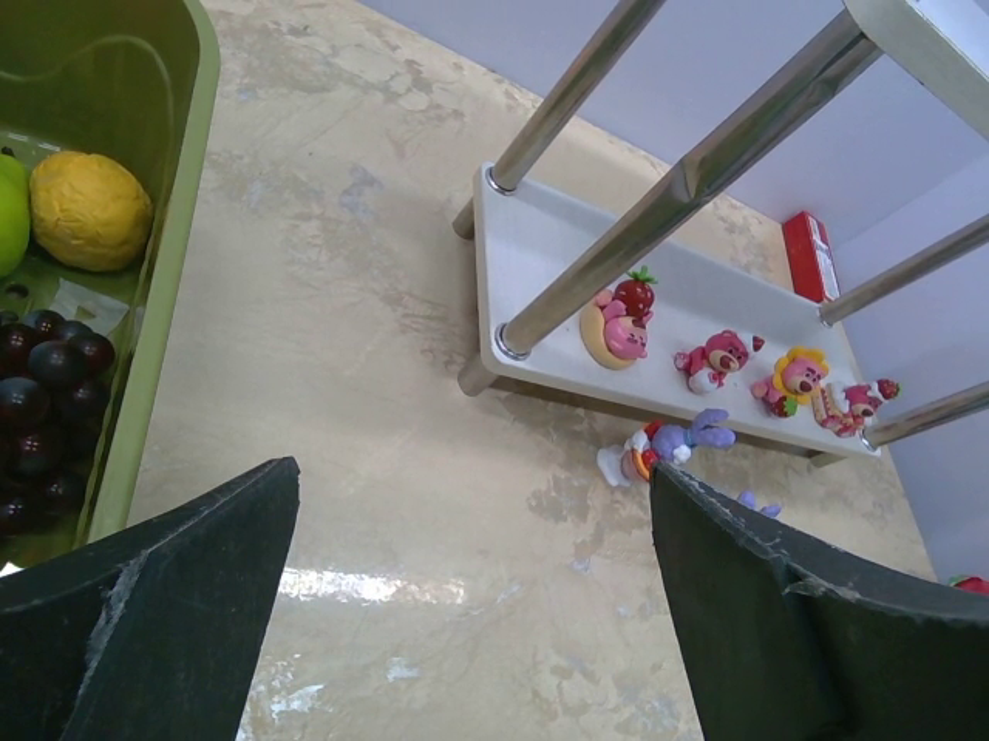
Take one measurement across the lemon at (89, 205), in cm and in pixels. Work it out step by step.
Actual size ≈ 6.2 cm
Edges: (82, 269), (96, 153)
Size in pixels = √((96 - 82)² + (269 - 153)²) = 117 px
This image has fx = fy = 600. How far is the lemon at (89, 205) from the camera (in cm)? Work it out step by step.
Distance = focal length × actual size / size in pixels = 600 × 6.2 / 117 = 31.8 cm
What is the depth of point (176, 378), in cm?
36.2
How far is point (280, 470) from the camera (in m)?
0.136
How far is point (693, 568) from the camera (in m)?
0.113
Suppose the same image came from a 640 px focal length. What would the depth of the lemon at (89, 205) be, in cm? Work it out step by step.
Distance = focal length × actual size / size in pixels = 640 × 6.2 / 117 = 33.9 cm
